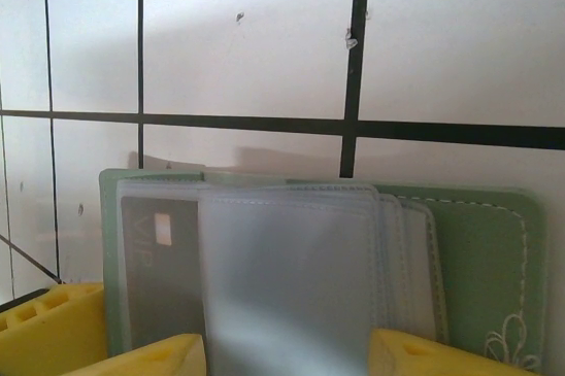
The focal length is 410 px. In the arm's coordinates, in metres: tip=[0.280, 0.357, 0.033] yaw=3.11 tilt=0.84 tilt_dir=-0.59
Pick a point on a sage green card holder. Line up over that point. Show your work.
Sage green card holder: pixel (490, 230)
Going straight down, the gripper lands at: (319, 337)
Gap right in the image ~ 0.037 m
Gap up in the image ~ 0.029 m
Image right, in the arm's axes = (cos(yaw), sin(yaw)) = (cos(3.11), sin(3.11)) = (-1.000, 0.032)
Image up, in the arm's axes = (-sin(yaw), cos(yaw)) = (-0.032, -1.000)
Move = gap right * image right + gap up * image up = 0.037 * (-1.000, 0.032) + 0.029 * (-0.032, -1.000) = (-0.038, -0.028) m
Goal = tip + move = (0.280, 0.357) + (-0.038, -0.028) = (0.242, 0.329) m
Length of the move = sqrt((-0.038)**2 + (-0.028)**2) = 0.047 m
Lined up already (within 0.02 m)? 0.047 >= 0.02, so no
